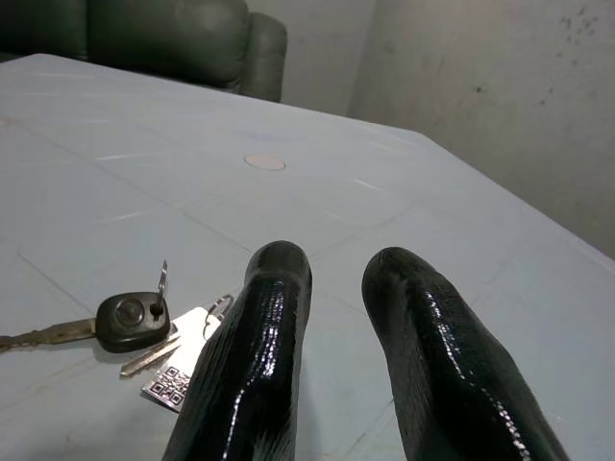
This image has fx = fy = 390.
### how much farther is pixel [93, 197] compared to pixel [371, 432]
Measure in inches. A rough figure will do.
5

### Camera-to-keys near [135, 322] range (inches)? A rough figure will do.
7

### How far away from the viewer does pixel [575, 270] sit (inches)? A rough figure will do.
14

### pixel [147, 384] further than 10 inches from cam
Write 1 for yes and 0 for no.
0

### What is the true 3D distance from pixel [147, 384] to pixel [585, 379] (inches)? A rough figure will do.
10

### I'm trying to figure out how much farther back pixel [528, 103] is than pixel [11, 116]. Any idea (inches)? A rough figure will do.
16

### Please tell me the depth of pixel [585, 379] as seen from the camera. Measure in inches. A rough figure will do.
9

